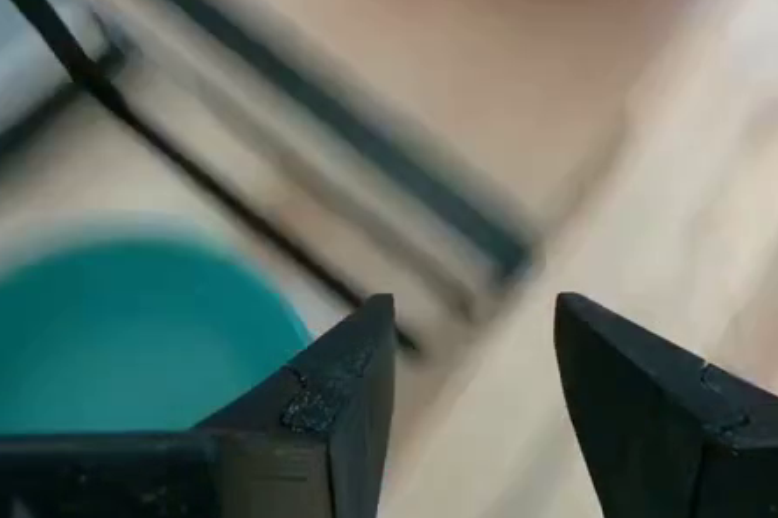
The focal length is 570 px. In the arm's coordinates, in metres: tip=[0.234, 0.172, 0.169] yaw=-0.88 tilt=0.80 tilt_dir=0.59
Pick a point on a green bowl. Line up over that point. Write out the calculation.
Green bowl: pixel (116, 338)
Going straight down, the gripper lands at: (410, 425)
Offset right in the picture ≈ -0.135 m
Offset up in the picture ≈ 0.034 m
Picture right, in the arm's axes = (cos(yaw), sin(yaw)) = (cos(-0.88), sin(-0.88)) = (0.637, -0.771)
Picture up, in the arm's axes = (-sin(yaw), cos(yaw)) = (0.771, 0.637)
Move = offset right × picture right + offset up × picture up = -0.135 × (0.637, -0.771) + 0.034 × (0.771, 0.637) = (-0.060, 0.126) m
Goal = tip + move = (0.234, 0.172) + (-0.060, 0.126) = (0.174, 0.298) m
Length of the move = √((-0.060)² + 0.126²) = 0.140 m
Lined up before moving (within 0.02 m)? 0.140 ≥ 0.02, so no
